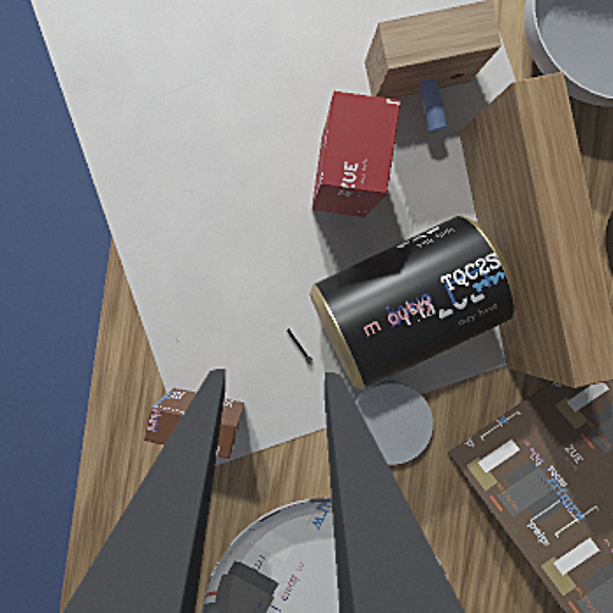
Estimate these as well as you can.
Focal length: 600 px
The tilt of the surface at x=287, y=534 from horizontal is 1°.
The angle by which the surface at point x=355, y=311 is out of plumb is 71°.
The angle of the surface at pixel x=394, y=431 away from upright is 90°.
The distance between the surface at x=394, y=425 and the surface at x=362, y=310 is 105 millimeters.
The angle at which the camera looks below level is 87°.
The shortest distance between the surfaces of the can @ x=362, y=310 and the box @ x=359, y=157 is 27 millimeters.
